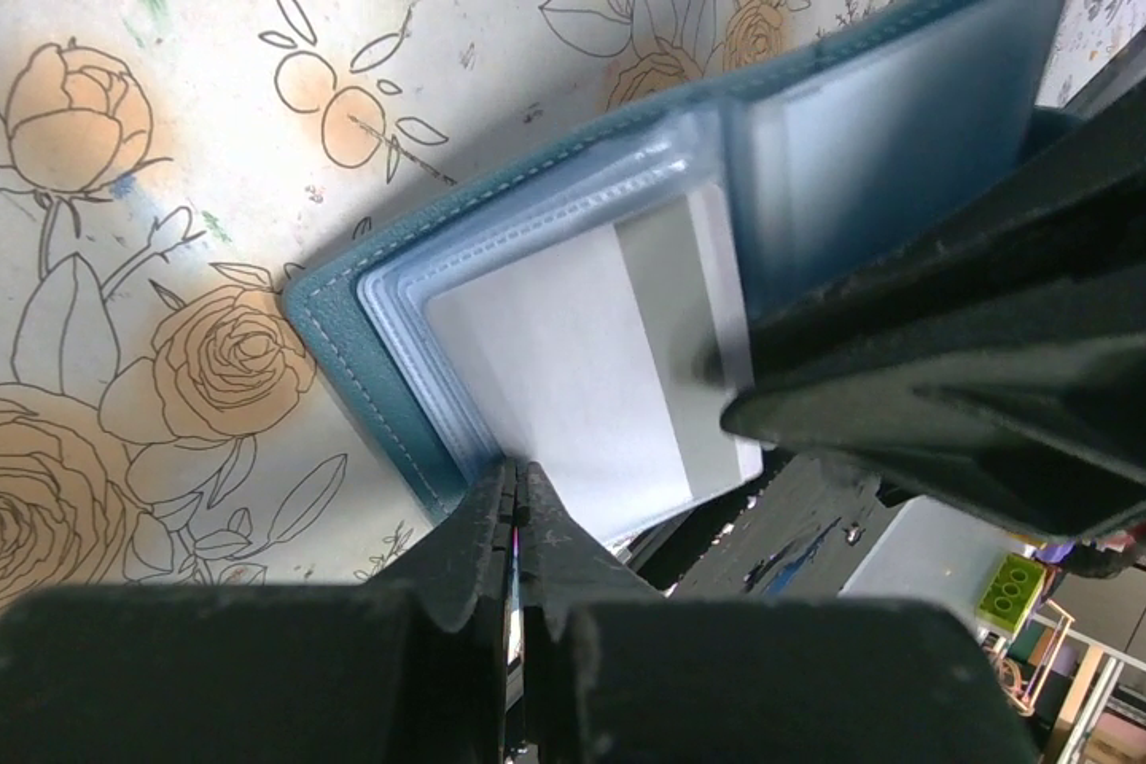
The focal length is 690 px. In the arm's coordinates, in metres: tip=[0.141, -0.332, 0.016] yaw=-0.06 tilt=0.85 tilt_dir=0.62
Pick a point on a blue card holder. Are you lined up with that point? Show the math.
Blue card holder: pixel (877, 123)
Spot straight below the gripper: (490, 463)
Error right in the picture ≈ 0.052 m
Error up in the picture ≈ 0.072 m
Picture right, in the arm's axes = (cos(yaw), sin(yaw)) = (cos(-0.06), sin(-0.06)) = (0.998, -0.060)
Picture up, in the arm's axes = (-sin(yaw), cos(yaw)) = (0.060, 0.998)
Move = error right * picture right + error up * picture up = 0.052 * (0.998, -0.060) + 0.072 * (0.060, 0.998) = (0.056, 0.069) m
Goal = tip + move = (0.141, -0.332) + (0.056, 0.069) = (0.197, -0.263) m
Distance to move = sqrt(0.056^2 + 0.069^2) = 0.089 m
Lined up (within 0.02 m)? 0.089 >= 0.02, so no
